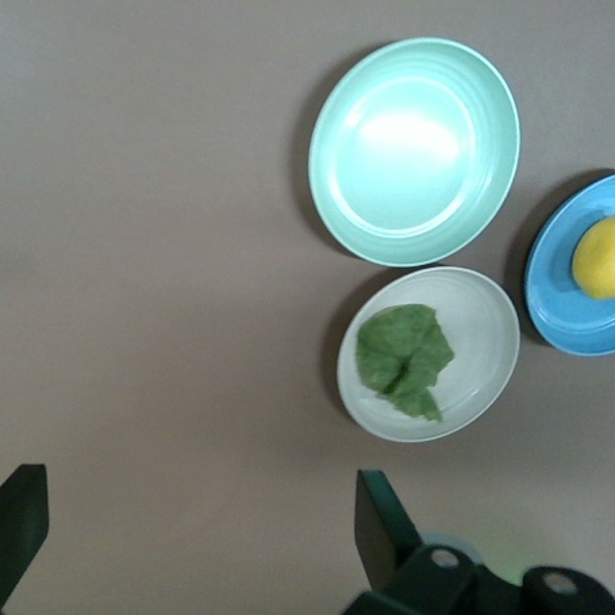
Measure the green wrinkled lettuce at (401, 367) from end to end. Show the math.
Real size ≈ 11.0 cm
Edge pixels: (394, 405), (414, 304)
Size in the image = √((414 - 394)² + (405 - 304)²) = 103 px
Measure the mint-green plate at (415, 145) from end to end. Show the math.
Real size ≈ 19.8 cm
Edge pixels: (414, 39), (414, 265)
Size in the image = 265 - 39 = 226 px
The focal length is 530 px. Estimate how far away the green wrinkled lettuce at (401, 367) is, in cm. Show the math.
Distance from the camera = focal length × real size / size in the image = 530 × 11.0 / 103 = 56.6 cm
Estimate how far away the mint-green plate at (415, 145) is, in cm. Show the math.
Distance from the camera = focal length × real size / size in the image = 530 × 19.8 / 226 = 46.4 cm
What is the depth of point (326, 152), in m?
0.456
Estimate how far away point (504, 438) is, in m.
0.612
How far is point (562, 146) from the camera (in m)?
0.508
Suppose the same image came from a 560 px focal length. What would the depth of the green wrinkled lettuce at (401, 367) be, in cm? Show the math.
Distance from the camera = focal length × real size / size in the image = 560 × 11.0 / 103 = 59.8 cm
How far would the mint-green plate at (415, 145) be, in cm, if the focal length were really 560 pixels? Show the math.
Distance from the camera = focal length × real size / size in the image = 560 × 19.8 / 226 = 49.1 cm
